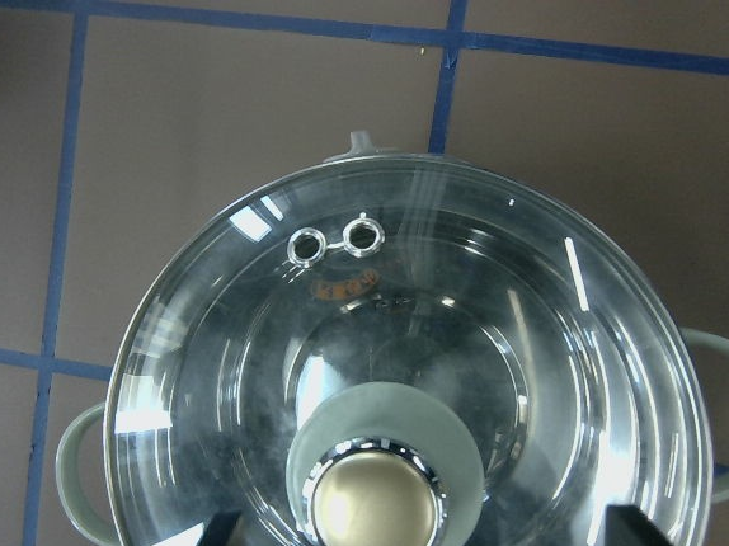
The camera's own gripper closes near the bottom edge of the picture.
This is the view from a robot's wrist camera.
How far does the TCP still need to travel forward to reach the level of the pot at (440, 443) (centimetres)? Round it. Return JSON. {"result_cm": 3}
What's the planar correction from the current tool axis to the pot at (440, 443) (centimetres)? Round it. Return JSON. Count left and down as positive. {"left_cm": -1, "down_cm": -1}
